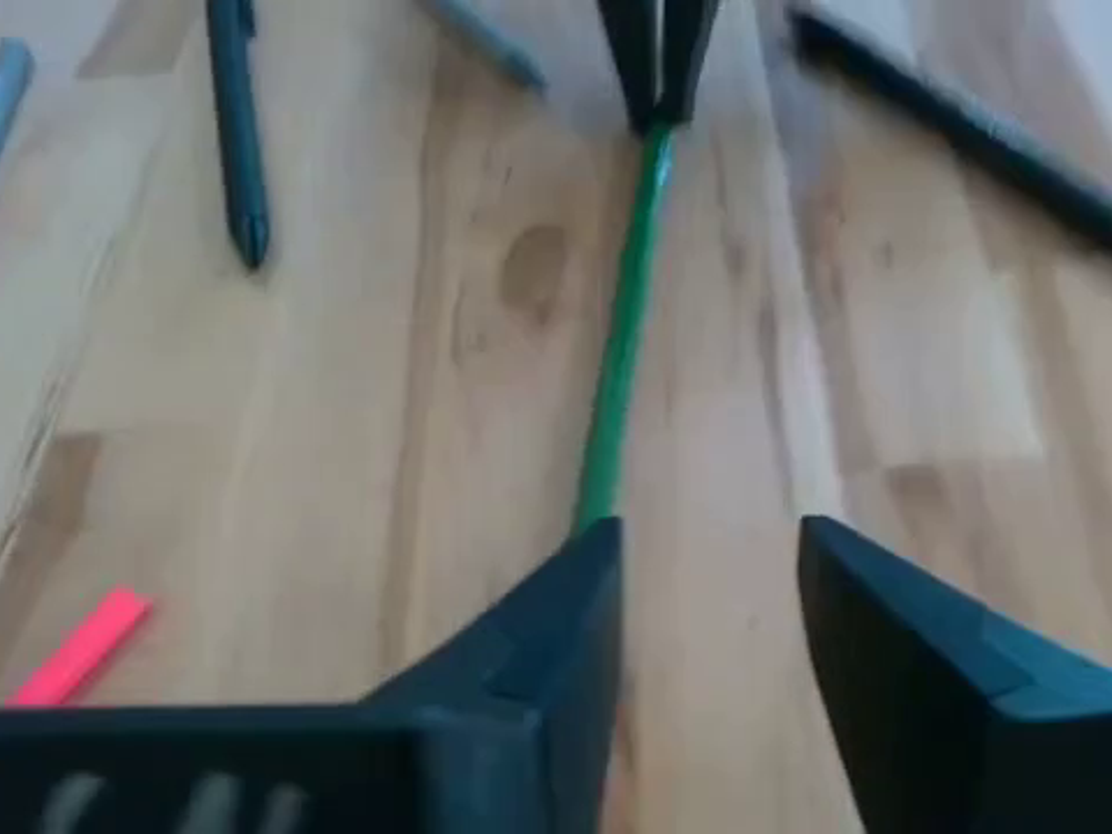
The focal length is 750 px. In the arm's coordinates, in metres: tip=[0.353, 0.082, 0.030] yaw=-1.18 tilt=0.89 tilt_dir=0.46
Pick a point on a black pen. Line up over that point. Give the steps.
Black pen: at (246, 174)
Spot straight below the gripper: (722, 617)
Gap right in the picture: about -0.120 m
Gap up in the picture: about 0.115 m
Picture right, in the arm's axes = (cos(yaw), sin(yaw)) = (cos(-1.18), sin(-1.18)) = (0.381, -0.925)
Picture up, in the arm's axes = (-sin(yaw), cos(yaw)) = (0.925, 0.381)
Move = gap right * picture right + gap up * picture up = -0.120 * (0.381, -0.925) + 0.115 * (0.925, 0.381) = (0.061, 0.155) m
New position = tip + move = (0.353, 0.082) + (0.061, 0.155) = (0.414, 0.237) m
Length of the move = sqrt(0.061^2 + 0.155^2) = 0.167 m
Lined up to begin with (within 0.02 m)? 0.167 >= 0.02, so no
